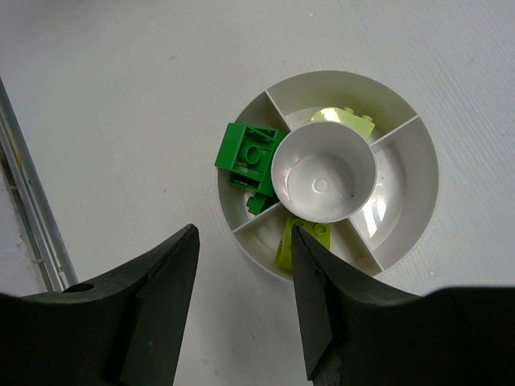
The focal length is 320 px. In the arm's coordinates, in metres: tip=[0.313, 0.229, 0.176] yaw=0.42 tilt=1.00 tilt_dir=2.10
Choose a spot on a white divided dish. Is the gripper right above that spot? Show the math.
White divided dish: at (380, 233)
Spot straight below the gripper: (270, 232)
Gap right in the picture ≈ 0.090 m
Gap up in the picture ≈ 0.000 m
Picture right, in the arm's axes = (cos(yaw), sin(yaw)) = (cos(0.42), sin(0.42)) = (0.913, 0.408)
Picture up, in the arm's axes = (-sin(yaw), cos(yaw)) = (-0.408, 0.913)
Move = gap right × picture right + gap up × picture up = 0.090 × (0.913, 0.408) + 0.000 × (-0.408, 0.913) = (0.082, 0.037) m
Target = tip + move = (0.313, 0.229) + (0.082, 0.037) = (0.395, 0.266) m
Length of the move = √(0.082² + 0.037²) = 0.090 m
Lined up (within 0.02 m)? 0.090 ≥ 0.02, so no
